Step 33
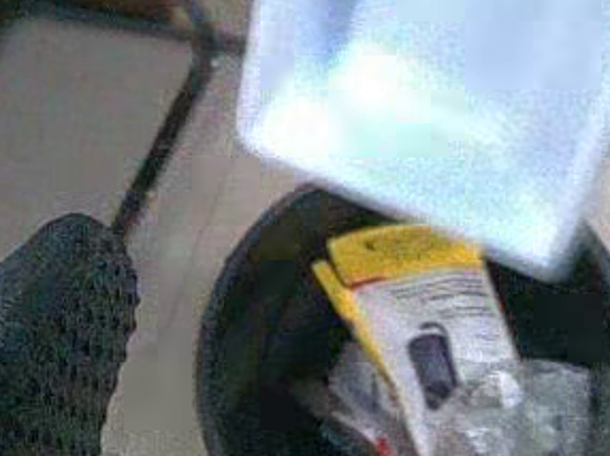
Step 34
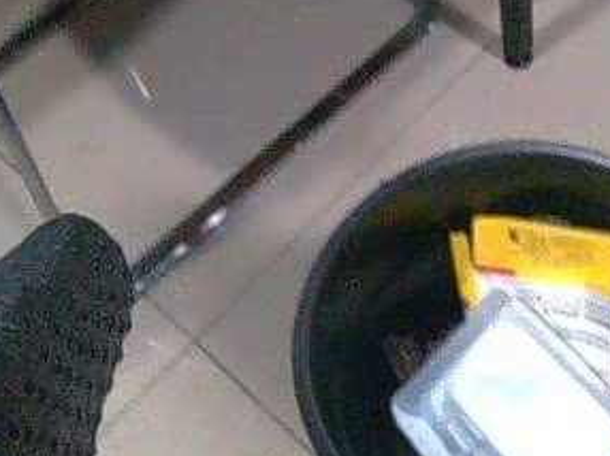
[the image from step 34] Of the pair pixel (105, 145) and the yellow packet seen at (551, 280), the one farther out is pixel (105, 145).
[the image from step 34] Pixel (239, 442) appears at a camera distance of 77.3 cm.
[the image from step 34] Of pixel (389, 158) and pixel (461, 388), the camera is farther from pixel (389, 158).
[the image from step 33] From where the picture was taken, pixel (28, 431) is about 7.5 cm away.
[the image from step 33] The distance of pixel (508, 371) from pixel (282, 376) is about 16.5 cm.
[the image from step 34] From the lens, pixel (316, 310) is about 53.7 cm away.
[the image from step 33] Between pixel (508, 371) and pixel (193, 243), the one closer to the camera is pixel (508, 371).
